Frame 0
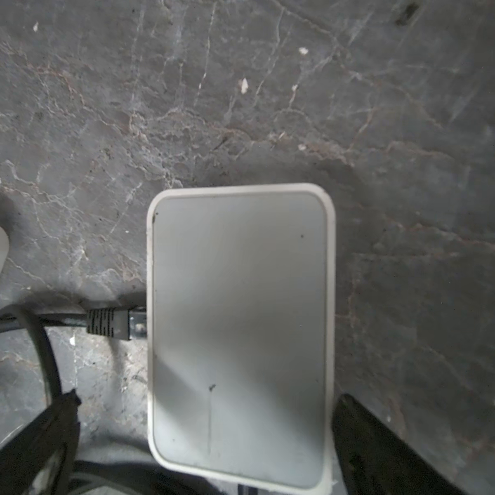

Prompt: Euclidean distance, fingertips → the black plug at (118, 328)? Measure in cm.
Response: 5.6

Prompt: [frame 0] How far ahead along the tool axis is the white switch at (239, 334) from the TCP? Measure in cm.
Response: 1.6

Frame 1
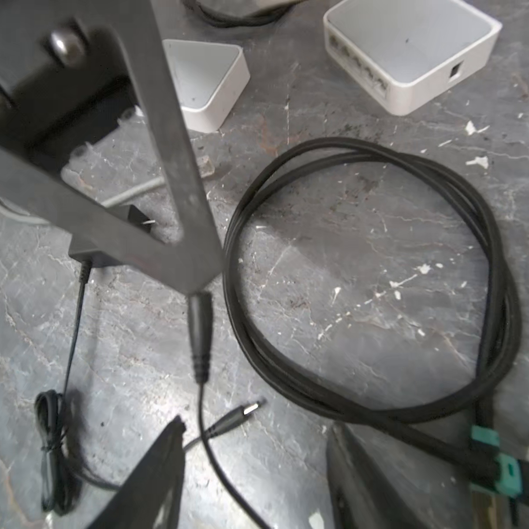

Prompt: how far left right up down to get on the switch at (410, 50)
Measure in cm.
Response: right by 10.2 and up by 11.8

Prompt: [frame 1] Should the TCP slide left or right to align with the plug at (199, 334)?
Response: left

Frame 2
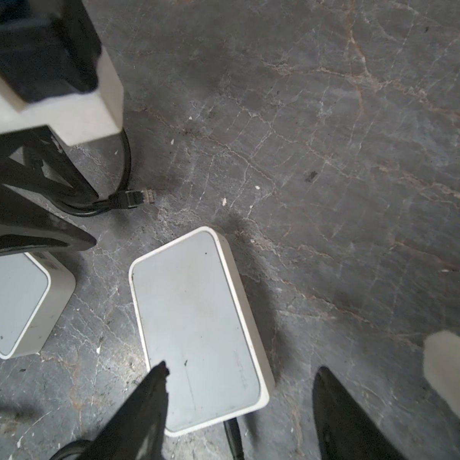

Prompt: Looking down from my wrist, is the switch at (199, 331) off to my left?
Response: yep

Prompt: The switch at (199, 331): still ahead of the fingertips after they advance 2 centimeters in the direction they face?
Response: yep

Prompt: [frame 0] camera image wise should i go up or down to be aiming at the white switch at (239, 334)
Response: up

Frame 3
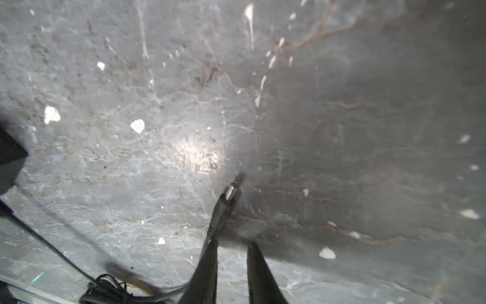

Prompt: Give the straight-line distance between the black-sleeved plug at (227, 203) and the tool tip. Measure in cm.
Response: 2.8

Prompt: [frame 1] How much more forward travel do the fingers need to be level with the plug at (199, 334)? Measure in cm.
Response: 1.2

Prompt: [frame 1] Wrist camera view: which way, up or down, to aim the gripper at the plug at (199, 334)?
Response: up

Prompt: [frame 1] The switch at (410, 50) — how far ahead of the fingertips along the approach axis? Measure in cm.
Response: 16.9

